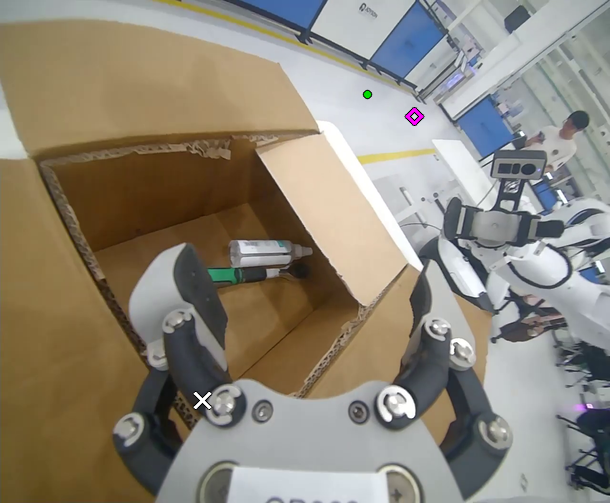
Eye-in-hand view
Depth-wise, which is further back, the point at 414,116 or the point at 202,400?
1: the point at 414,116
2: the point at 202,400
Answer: 1
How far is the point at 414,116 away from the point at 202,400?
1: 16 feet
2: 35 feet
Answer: 1
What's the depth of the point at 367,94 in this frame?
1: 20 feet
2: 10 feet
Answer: 2
